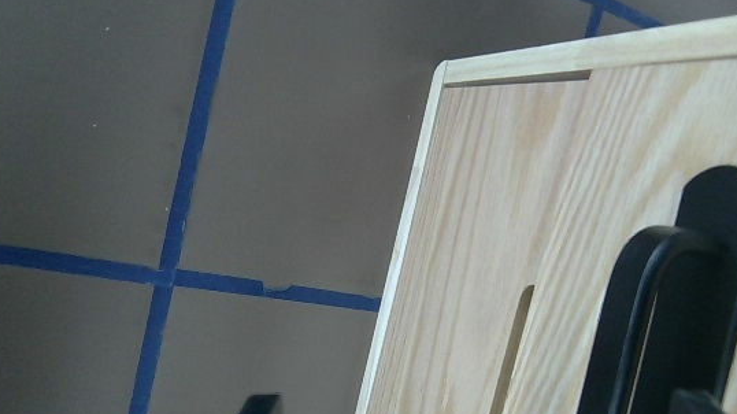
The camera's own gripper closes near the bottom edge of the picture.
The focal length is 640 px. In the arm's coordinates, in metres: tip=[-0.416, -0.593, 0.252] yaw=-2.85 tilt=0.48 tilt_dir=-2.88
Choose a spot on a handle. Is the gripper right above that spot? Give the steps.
Handle: at (625, 381)
Spot straight below the gripper: (266, 245)
Gap right in the picture ≈ 0.043 m
Gap up in the picture ≈ 0.001 m
Picture right, in the arm's axes = (cos(yaw), sin(yaw)) = (cos(-2.85), sin(-2.85)) = (-0.958, -0.287)
Picture up, in the arm's axes = (-sin(yaw), cos(yaw)) = (0.287, -0.958)
Move = gap right · picture right + gap up · picture up = 0.043 · (-0.958, -0.287) + 0.001 · (0.287, -0.958) = (-0.041, -0.013) m
Goal = tip + move = (-0.416, -0.593) + (-0.041, -0.013) = (-0.457, -0.606) m
Length of the move = √((-0.041)² + (-0.013)²) = 0.043 m
Lined up (within 0.02 m)? 0.043 ≥ 0.02, so no
